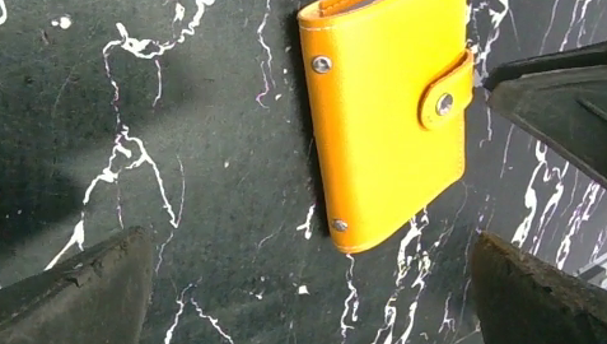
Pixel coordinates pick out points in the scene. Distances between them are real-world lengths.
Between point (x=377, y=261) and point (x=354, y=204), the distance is 2.7 in.
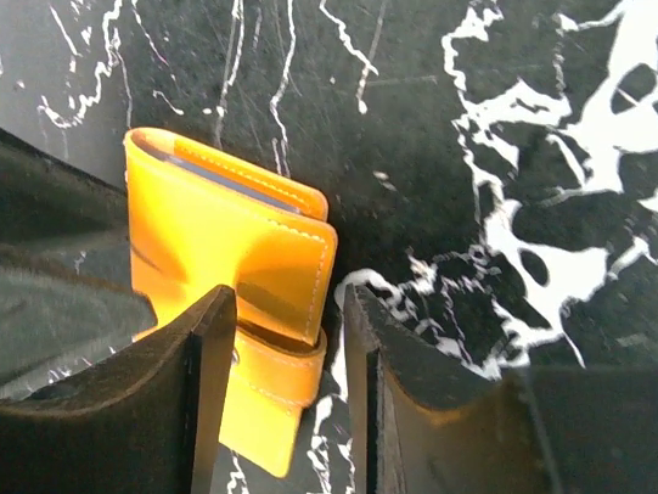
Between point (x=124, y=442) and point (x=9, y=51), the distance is 7.9 in.
